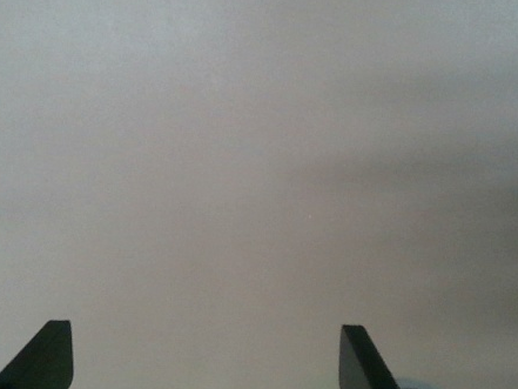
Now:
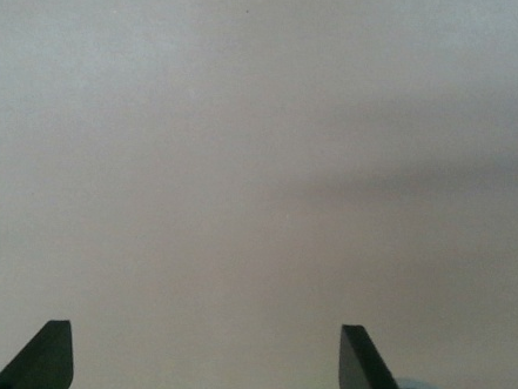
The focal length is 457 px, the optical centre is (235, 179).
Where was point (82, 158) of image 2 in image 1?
[98, 145]
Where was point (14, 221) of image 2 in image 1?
[27, 207]
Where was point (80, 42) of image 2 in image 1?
[98, 24]
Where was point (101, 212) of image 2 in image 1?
[115, 202]
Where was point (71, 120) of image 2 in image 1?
[86, 106]
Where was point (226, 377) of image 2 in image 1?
[236, 375]
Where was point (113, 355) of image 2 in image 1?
[123, 345]
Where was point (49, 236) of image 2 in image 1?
[62, 224]
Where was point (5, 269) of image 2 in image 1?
[17, 254]
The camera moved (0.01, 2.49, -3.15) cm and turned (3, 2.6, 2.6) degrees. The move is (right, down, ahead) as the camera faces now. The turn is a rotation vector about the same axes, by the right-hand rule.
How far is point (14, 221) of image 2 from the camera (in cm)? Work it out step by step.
Match in image 1: (27, 207)
Lens distortion: small
Corrected for the turn = (27, 207) rotated by (-3, -2.6, -2.6) degrees = (2, 242)
Disparity in y = 242 - 221 = 21 px
Pixels from centre = 242 - 179 = 63 px
Depth = (focal length * move down - pixels from centre * move ahead) / disparity = (457 * 2.49 - 63 * (-3.15)) / 21 = (1137.93 - (-198.45)) / 21 = 1336.38 / 21 = 63.6 cm
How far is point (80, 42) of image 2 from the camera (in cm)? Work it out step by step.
Match in image 1: (98, 24)
Lens distortion: small
Corrected for the turn = (98, 24) rotated by (-3, -2.6, -2.6) degrees = (71, 55)
Disparity in y = 55 - 42 = 13 px
Pixels from centre = 55 - 179 = -124 px
Depth = (focal length * move down - pixels from centre * move ahead) / disparity = (457 * 2.49 - (-124) * (-3.15)) / 13 = (1137.93 - 390.6) / 13 = 747.33 / 13 = 57.5 cm
